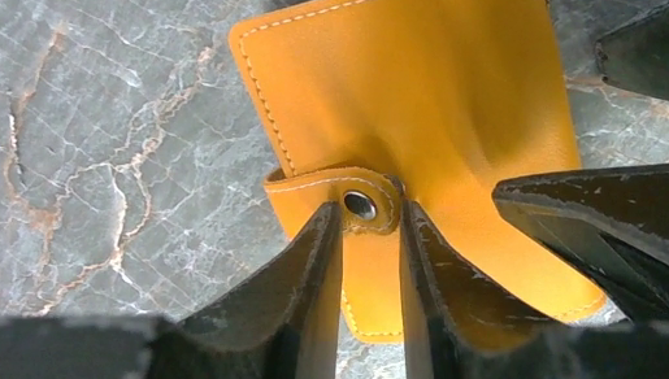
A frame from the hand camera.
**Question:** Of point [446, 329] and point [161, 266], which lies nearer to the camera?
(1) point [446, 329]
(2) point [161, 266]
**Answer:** 1

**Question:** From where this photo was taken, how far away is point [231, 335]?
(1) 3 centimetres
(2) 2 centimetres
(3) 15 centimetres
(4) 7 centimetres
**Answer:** 4

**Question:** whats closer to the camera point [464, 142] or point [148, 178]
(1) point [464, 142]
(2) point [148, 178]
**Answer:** 1

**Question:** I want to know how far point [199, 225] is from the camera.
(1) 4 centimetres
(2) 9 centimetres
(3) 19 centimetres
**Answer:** 3

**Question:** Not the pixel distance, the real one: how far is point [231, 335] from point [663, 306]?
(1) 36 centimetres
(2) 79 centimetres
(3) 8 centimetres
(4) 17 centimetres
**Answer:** 3

